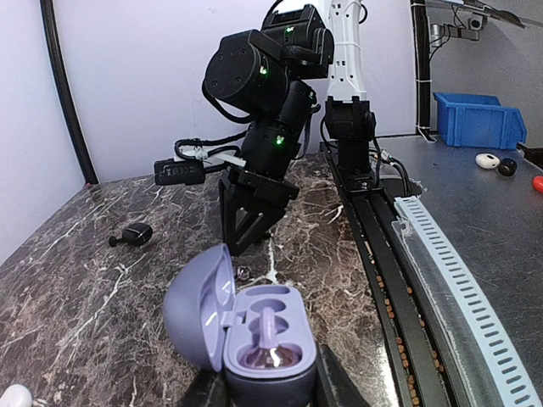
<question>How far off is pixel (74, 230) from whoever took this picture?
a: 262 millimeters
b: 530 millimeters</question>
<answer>b</answer>
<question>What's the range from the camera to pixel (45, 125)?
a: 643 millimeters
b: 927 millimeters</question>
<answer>a</answer>
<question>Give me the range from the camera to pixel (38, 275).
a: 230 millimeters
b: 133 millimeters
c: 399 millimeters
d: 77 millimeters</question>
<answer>c</answer>
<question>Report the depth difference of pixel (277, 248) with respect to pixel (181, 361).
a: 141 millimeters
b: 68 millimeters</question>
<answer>a</answer>
